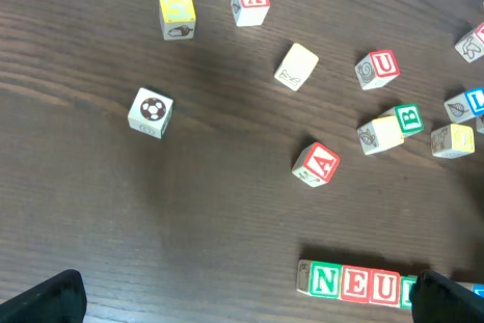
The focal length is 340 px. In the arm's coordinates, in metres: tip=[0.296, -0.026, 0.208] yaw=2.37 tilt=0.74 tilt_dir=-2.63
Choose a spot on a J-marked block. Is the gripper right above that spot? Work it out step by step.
J-marked block: pixel (150, 114)
Going straight down, the gripper lands at: (181, 264)
Offset right in the image ≈ -0.036 m
Offset up in the image ≈ 0.125 m
Image right, in the arm's axes = (cos(yaw), sin(yaw)) = (cos(2.37), sin(2.37)) = (-0.717, 0.697)
Image up, in the arm's axes = (-sin(yaw), cos(yaw)) = (-0.697, -0.717)
Move = offset right × image right + offset up × image up = -0.036 × (-0.717, 0.697) + 0.125 × (-0.697, -0.717) = (-0.061, -0.115) m
New position = tip + move = (0.296, -0.026) + (-0.061, -0.115) = (0.235, -0.141) m
Length of the move = √((-0.061)² + (-0.115)²) = 0.130 m
Lined up (within 0.02 m)? 0.130 ≥ 0.02, so no
